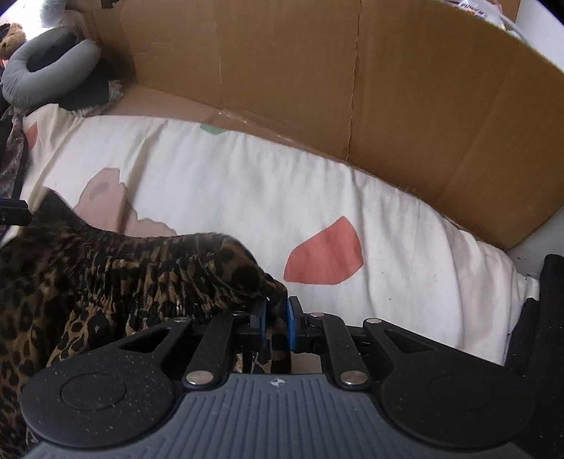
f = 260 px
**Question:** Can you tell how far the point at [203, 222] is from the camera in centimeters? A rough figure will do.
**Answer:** 24 centimetres

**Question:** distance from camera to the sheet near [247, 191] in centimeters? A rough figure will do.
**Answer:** 26 centimetres

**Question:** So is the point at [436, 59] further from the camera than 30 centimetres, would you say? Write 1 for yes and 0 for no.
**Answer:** 0

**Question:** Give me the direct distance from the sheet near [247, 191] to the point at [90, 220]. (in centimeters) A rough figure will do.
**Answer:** 19 centimetres

